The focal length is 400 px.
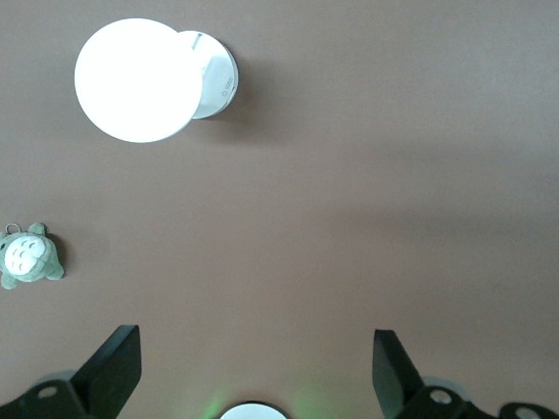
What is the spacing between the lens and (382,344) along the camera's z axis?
5.42 inches

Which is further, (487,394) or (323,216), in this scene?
(487,394)

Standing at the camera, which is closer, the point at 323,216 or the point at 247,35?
the point at 247,35

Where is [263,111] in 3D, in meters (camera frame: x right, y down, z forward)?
(-0.024, -0.145, 0.588)

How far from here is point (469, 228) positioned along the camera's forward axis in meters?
0.621

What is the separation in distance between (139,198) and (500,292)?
610 millimetres

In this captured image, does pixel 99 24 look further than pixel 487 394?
No

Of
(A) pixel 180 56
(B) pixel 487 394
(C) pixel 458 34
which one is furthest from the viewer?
(B) pixel 487 394

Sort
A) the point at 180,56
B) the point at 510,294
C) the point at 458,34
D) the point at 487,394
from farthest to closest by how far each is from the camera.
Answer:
the point at 487,394, the point at 510,294, the point at 458,34, the point at 180,56

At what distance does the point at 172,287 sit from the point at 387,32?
524 millimetres

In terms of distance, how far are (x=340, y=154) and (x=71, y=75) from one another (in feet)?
1.381

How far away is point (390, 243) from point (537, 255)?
23.6cm

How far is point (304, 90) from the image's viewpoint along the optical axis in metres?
0.576

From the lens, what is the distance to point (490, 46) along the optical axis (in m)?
0.546

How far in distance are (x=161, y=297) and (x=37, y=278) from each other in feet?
0.645

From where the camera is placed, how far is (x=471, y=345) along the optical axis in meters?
0.680

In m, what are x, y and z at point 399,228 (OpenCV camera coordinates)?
(0.190, 0.030, 0.627)

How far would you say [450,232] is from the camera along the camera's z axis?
0.625 meters

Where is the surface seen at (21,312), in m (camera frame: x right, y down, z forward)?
(-0.460, 0.183, 0.708)

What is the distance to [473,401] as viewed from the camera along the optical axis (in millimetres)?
712

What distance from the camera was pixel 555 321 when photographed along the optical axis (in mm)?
659

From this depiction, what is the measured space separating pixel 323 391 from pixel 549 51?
65.3cm

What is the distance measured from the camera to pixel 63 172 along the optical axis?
63.0cm
